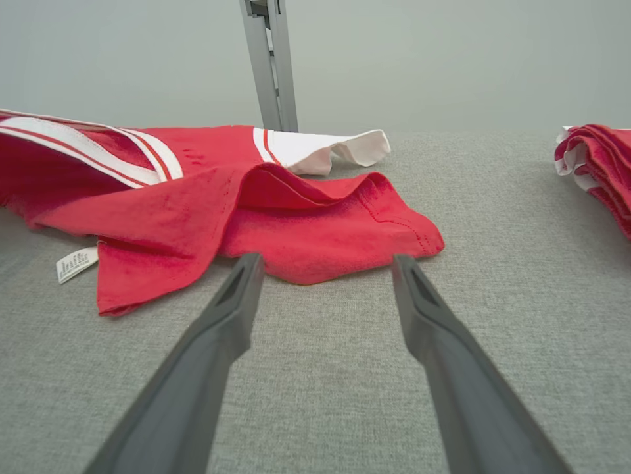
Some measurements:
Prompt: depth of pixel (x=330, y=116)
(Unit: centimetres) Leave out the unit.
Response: 67.9

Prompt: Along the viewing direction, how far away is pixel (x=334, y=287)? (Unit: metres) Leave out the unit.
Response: 0.196

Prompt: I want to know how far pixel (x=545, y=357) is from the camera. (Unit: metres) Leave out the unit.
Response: 0.157

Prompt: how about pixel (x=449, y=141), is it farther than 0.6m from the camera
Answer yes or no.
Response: No

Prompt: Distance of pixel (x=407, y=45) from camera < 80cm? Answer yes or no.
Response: Yes

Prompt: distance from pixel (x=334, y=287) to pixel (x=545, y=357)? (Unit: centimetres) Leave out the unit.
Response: 11.3

